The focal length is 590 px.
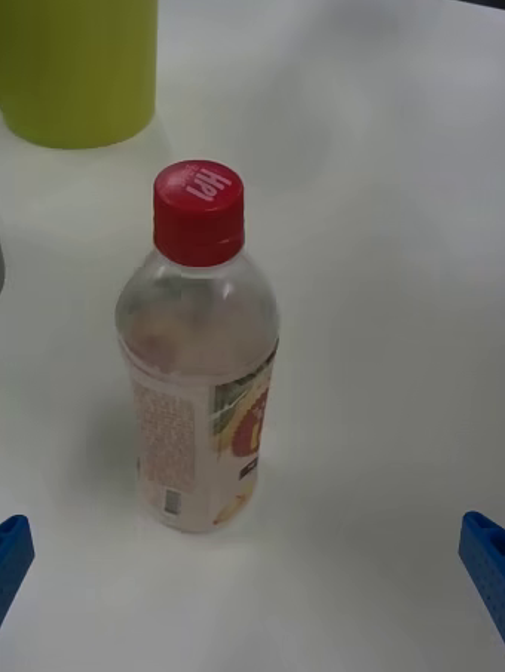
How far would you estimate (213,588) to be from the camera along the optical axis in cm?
31.4

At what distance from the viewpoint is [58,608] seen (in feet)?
0.985

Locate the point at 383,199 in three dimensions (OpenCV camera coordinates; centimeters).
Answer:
(12.6, -13.0, 56.6)

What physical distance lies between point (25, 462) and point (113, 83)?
0.368 meters

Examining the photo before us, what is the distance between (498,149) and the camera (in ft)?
2.118

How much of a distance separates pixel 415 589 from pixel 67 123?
49.9 centimetres

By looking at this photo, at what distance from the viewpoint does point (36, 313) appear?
437 millimetres

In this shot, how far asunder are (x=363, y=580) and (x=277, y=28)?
0.738 m

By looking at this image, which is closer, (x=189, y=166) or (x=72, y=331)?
(x=189, y=166)

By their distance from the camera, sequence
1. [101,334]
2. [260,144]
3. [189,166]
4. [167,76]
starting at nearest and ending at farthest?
[189,166] < [101,334] < [260,144] < [167,76]

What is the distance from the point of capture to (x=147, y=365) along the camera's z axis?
0.744 ft

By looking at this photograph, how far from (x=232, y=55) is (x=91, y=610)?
2.193ft

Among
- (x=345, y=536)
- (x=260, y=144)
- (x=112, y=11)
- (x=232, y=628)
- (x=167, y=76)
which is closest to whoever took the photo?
(x=232, y=628)

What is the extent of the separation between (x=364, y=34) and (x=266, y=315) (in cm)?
72.8

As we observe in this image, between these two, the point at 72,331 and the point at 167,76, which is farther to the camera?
the point at 167,76

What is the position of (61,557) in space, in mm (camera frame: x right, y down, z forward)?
(-107, 124, 319)

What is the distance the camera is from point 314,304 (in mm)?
466

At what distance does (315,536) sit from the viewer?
338 millimetres

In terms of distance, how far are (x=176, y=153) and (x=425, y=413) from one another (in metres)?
0.361

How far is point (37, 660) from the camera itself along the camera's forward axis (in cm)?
28.3

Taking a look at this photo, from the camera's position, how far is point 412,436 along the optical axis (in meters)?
0.390

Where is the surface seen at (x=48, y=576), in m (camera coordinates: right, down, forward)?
(-0.112, 0.132, 0.311)

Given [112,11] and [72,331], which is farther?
[112,11]
